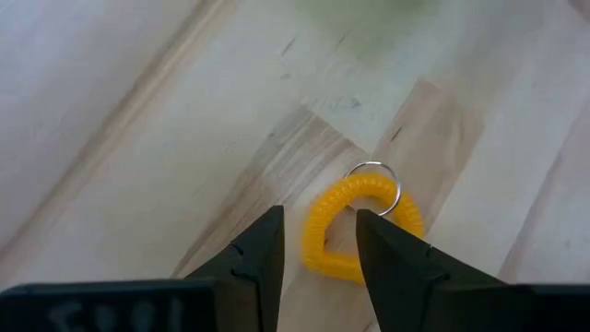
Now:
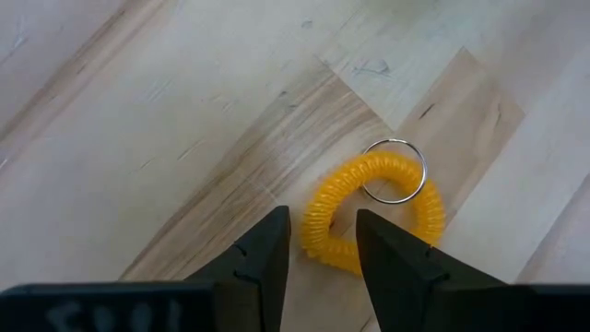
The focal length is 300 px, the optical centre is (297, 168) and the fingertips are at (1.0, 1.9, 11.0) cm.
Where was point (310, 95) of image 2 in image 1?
[294, 134]
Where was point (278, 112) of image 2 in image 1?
[269, 152]
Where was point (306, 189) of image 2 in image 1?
[300, 213]
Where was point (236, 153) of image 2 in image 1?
[238, 189]
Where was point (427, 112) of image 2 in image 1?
[397, 135]
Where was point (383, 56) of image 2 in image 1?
[353, 93]
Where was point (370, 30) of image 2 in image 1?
[339, 74]
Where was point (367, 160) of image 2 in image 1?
[349, 183]
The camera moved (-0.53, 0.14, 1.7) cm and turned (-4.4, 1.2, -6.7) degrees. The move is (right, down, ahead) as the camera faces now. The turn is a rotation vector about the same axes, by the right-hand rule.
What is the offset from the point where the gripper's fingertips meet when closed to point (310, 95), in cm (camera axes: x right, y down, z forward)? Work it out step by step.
Match in image 1: (294, 134)
Lens distortion: small
Without the rotation = (294, 134) rotated by (4.4, -1.2, 6.7) degrees = (293, 110)
Parallax in x = 293 − 310 = -17 px
Pixels from centre = 293 − 297 = -4 px
Depth = (focal length × move right − pixels from centre × move ahead) / parallax = (300 × (-0.53) − (-4) × 1.7) / (-17) = (-159 − (-6.8)) / (-17) = -152.2 / (-17) = 9.0 cm
Right of the camera = (x − centre x) × depth / focal length = (310 − 297) × 9.0 / 300 = 0.4 cm
Down from the camera = (y − centre y) × depth / focal length = (95 − 168) × 9.0 / 300 = -2.2 cm
Offset = (right, down, depth) − fingertips = (0.4, -2.2, 9.0) − (1.0, 1.9, 11.0) = (-0.6, -4.1, -2.0) cm
Between the fingers? no
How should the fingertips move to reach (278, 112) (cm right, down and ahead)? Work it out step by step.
Match in image 1: (269, 152)
Lens distortion: small
Without the rotation = (269, 152) rotated by (4.4, -1.2, 6.7) degrees = (266, 125)
Parallax in y = 125 − 112 = 13 px
Pixels from centre = 125 − 168 = -43 px
Depth = (focal length × move down − pixels from centre × move ahead) / parallax = (300 × 0.14 − (-43) × 1.7) / 13 = (42 − (-73.1)) / 13 = 115.1 / 13 = 8.9 cm
Right of the camera = (x − centre x) × depth / focal length = (278 − 297) × 8.9 / 300 = -0.6 cm
Down from the camera = (y − centre y) × depth / focal length = (112 − 168) × 8.9 / 300 = -1.7 cm
Offset = (right, down, depth) − fingertips = (-0.6, -1.7, 8.9) − (1.0, 1.9, 11.0) = (-1.6, -3.6, -2.1) cm
Between the fingers? no
